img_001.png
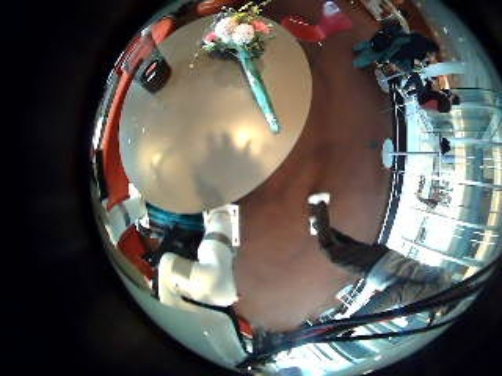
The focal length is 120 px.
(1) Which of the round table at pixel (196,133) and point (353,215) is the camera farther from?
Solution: point (353,215)
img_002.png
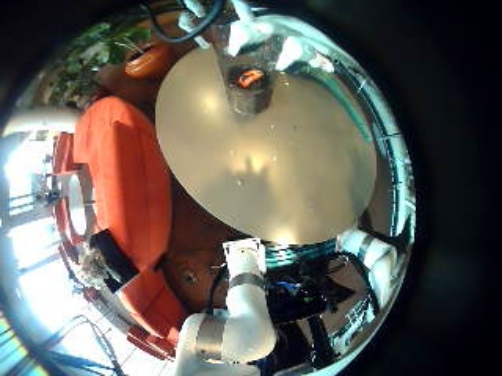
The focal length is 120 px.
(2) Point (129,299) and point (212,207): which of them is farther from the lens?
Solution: point (129,299)
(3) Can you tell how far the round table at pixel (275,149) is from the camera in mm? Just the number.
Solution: 250
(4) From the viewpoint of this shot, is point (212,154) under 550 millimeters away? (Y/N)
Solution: Y
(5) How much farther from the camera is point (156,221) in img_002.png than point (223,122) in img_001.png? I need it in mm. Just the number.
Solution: 609
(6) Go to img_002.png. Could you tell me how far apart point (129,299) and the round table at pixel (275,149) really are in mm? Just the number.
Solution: 1473
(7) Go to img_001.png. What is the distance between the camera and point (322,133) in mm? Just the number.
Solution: 1340
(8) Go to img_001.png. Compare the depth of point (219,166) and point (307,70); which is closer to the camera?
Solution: point (219,166)
